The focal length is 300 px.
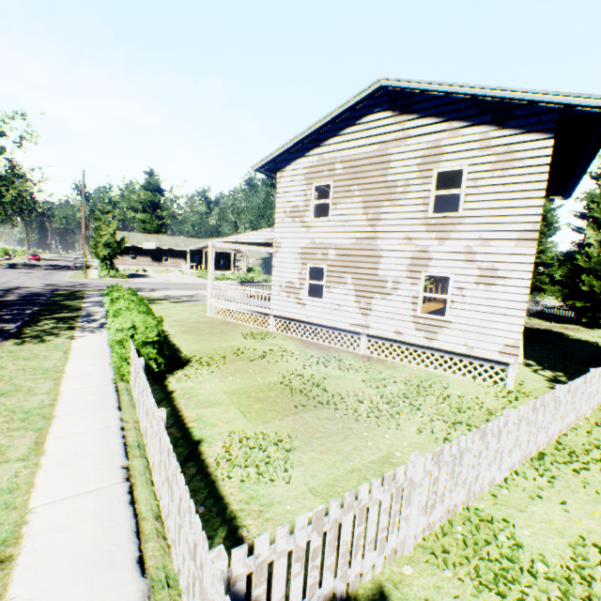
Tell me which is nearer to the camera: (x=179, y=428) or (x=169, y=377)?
(x=179, y=428)

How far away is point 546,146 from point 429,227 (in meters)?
3.65

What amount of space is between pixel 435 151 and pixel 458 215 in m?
2.37

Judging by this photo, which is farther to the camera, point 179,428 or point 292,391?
point 292,391

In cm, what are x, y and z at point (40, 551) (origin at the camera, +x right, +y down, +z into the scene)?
(-295, 285, 341)

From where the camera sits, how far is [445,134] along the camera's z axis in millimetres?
10016

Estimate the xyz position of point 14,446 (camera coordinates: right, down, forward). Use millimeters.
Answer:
(-4895, 2500, 5145)

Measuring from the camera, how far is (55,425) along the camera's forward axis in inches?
229

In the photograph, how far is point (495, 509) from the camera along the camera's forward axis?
4598 millimetres

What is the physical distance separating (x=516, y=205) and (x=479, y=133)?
8.41 ft

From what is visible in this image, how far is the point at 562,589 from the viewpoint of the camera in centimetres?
344

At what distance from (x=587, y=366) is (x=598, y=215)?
1655 centimetres

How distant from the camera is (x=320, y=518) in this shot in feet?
9.18

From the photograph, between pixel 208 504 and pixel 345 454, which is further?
pixel 345 454

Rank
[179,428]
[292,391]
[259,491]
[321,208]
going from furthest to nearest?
[321,208], [292,391], [179,428], [259,491]

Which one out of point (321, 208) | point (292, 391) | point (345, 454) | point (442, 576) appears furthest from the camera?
point (321, 208)

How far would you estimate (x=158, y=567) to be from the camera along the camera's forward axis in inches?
131

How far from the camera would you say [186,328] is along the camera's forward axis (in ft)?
48.2

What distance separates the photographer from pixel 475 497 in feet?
15.8

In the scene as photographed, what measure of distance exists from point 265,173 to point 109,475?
45.7 ft

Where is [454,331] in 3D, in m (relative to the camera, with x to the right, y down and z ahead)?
(5.25, 1.07, 10.22)

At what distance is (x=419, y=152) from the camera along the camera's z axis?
34.6 feet

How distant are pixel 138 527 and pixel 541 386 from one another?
11.8 meters
